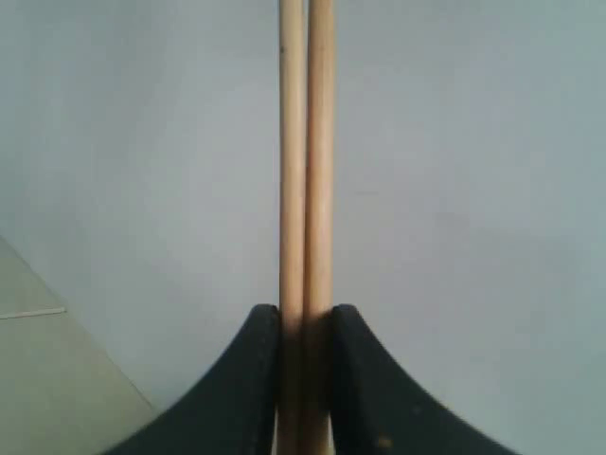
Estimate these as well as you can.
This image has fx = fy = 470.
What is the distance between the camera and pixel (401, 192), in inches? Somewhere near 15in.
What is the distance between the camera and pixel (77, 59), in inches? Somewhere near 30in.
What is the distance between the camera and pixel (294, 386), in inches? Somewhere near 4in.
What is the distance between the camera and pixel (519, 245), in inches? Somewhere near 13in.
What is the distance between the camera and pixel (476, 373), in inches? Somewhere near 13in.
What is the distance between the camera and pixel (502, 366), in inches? Somewhere near 13in.
